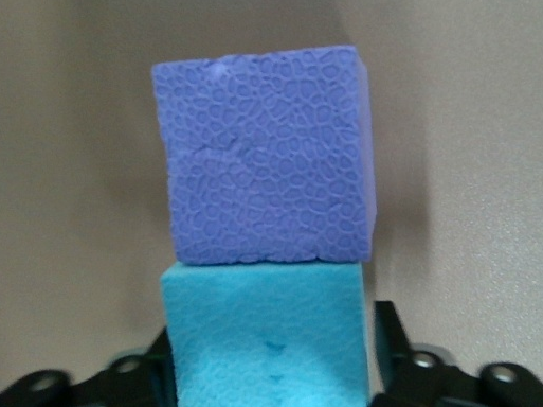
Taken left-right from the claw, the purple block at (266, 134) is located 0.2 cm to the left.
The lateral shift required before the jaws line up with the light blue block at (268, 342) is 0.3 cm to the left.
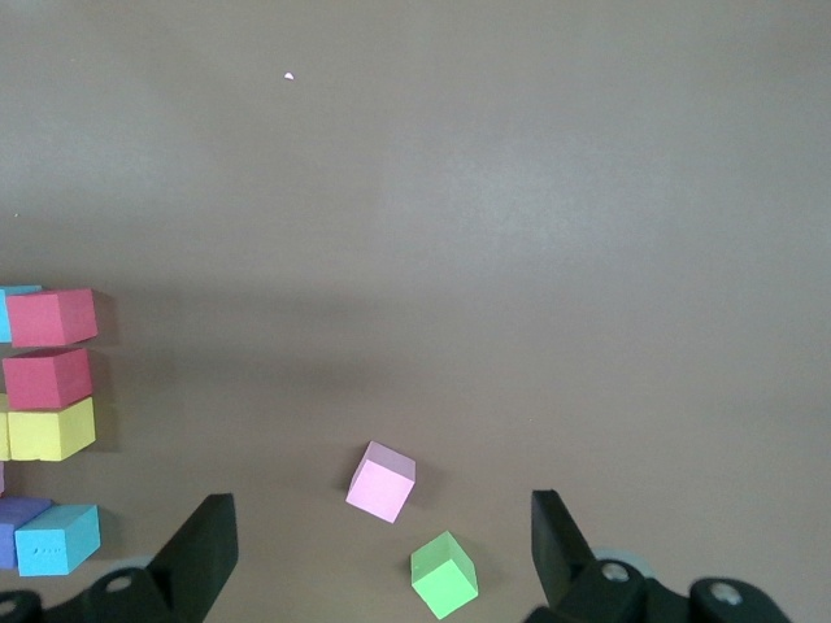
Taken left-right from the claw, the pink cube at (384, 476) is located 2.5 cm to the left.
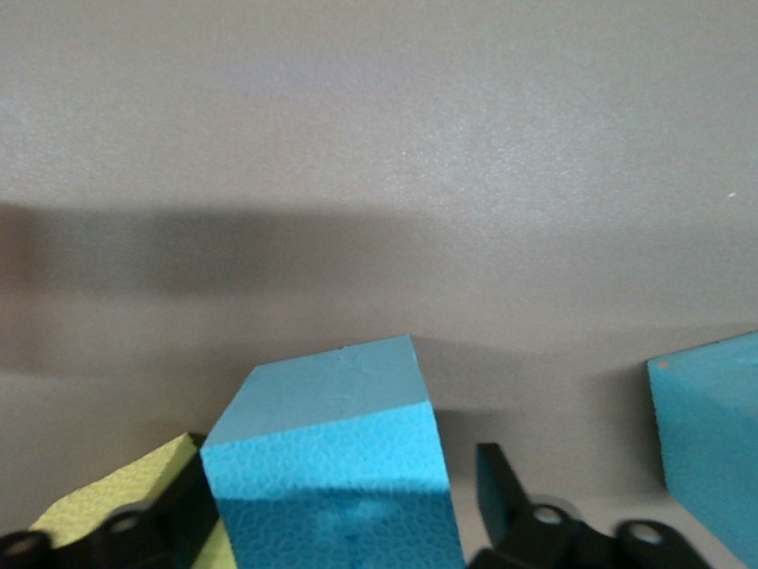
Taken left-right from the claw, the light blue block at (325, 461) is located 0.3 cm to the left.
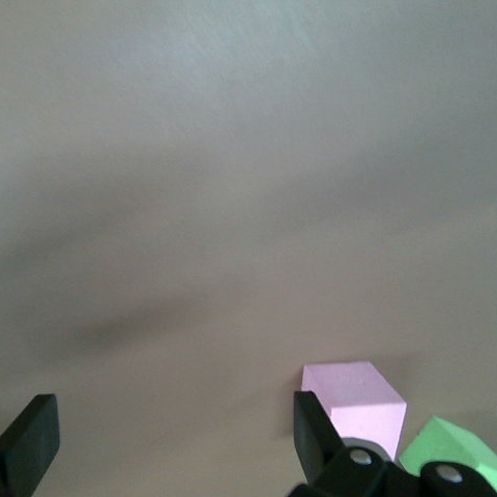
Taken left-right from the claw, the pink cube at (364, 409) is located 13.6 cm to the right.
